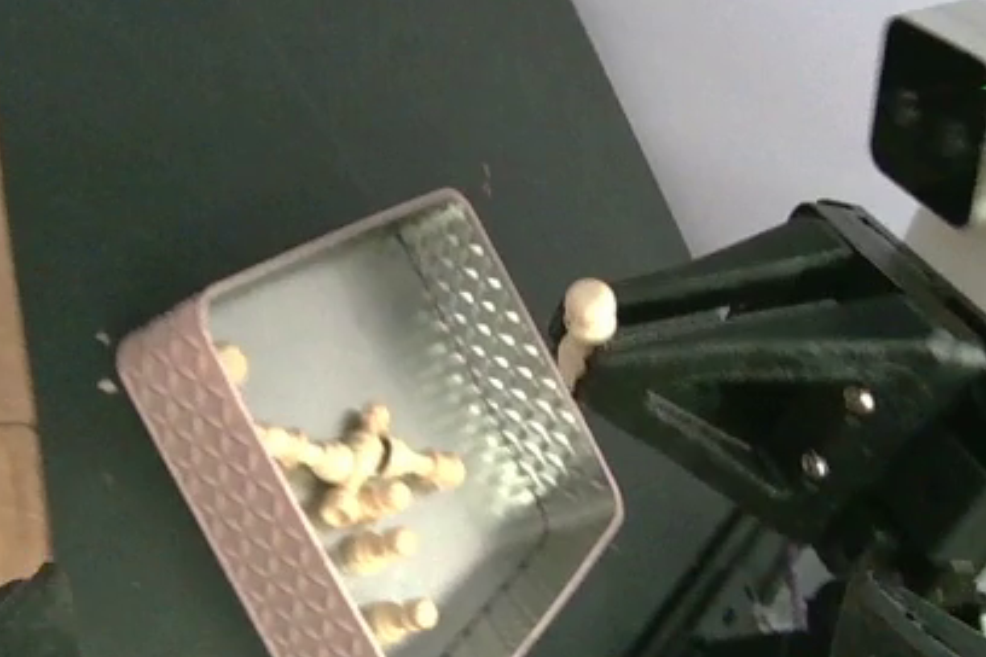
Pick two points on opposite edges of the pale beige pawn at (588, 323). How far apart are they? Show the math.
Actual size ≈ 2.2 cm
Edge pixels: (581, 377), (595, 281)
Size in the image = √((595 − 581)² + (377 − 281)²) = 97 px
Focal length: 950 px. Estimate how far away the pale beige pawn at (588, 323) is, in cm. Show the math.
Depth = focal length × actual size ÷ size in the image = 950 × 2.2 ÷ 97 = 21.5 cm
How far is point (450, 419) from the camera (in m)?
0.444
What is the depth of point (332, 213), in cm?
43.6
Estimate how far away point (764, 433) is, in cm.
23.8
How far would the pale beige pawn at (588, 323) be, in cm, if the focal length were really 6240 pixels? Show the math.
Depth = focal length × actual size ÷ size in the image = 6240 × 2.2 ÷ 97 = 141.5 cm
